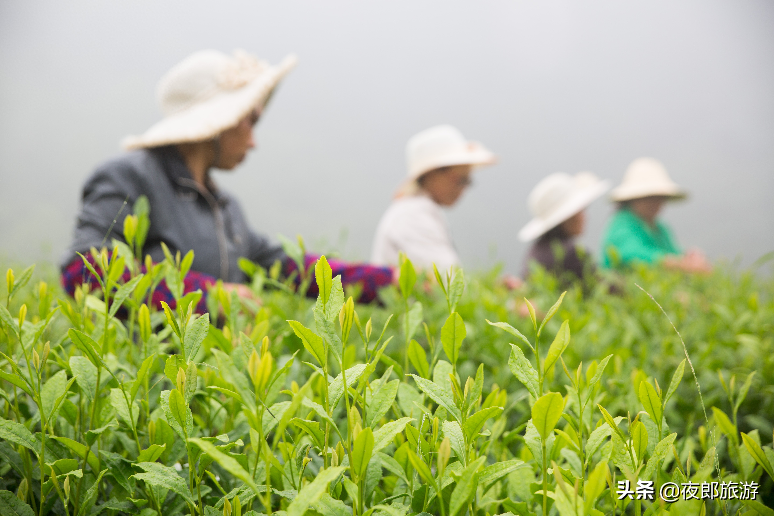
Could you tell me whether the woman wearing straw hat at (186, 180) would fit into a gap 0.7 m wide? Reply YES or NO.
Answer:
YES
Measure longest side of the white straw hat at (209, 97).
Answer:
0.45 m
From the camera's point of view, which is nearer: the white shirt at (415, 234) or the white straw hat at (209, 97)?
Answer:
The white straw hat
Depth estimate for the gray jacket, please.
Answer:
1.26 m
